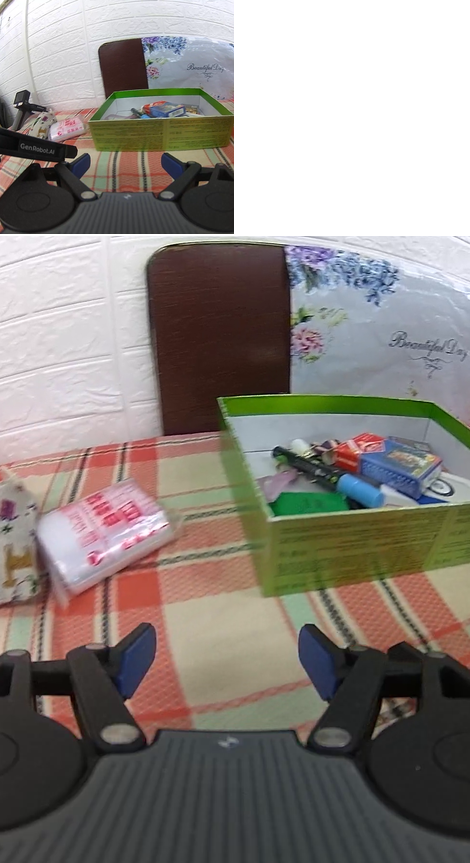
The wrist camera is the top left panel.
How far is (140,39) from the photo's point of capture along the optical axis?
1.387ft

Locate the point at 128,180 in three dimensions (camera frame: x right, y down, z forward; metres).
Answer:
(0.016, 0.094, 0.183)

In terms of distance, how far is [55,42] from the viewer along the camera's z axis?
0.482m

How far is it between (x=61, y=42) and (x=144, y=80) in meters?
0.393

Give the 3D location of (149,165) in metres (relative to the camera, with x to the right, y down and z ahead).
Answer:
(0.053, 0.081, 0.208)

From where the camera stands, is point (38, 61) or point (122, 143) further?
point (38, 61)

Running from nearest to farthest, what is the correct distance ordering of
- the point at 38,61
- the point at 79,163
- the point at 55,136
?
1. the point at 79,163
2. the point at 55,136
3. the point at 38,61

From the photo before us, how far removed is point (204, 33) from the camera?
1.219 ft

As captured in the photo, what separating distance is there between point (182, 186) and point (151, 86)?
45.3 centimetres

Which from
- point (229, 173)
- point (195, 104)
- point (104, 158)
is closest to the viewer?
point (229, 173)

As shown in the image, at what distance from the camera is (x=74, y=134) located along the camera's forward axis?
332 millimetres

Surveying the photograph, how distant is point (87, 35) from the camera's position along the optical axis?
1.501 ft

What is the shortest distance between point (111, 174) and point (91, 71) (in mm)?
428

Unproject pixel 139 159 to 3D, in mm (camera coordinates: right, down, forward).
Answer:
(40, 75, 226)

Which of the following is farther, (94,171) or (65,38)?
(65,38)

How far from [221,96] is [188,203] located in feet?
1.888

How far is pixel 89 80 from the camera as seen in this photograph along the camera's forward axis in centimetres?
53.4

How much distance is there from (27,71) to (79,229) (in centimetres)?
73.6

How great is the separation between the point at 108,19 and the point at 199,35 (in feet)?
1.194

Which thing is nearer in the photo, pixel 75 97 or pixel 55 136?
pixel 55 136

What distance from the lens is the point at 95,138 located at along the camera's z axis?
254mm

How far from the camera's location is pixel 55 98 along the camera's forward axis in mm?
590

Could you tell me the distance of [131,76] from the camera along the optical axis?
1.572ft
